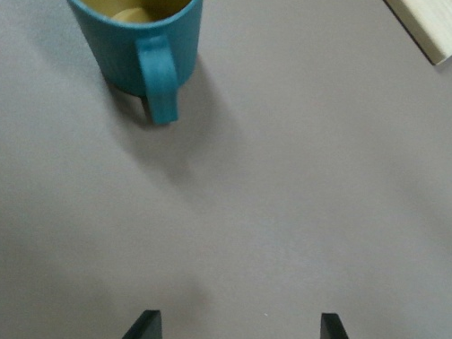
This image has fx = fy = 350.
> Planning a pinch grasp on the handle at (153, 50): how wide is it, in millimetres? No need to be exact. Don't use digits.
Eighteen millimetres
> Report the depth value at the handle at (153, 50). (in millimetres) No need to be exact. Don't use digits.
One hundred ninety millimetres
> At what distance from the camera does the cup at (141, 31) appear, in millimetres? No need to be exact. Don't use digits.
One hundred eighty-four millimetres
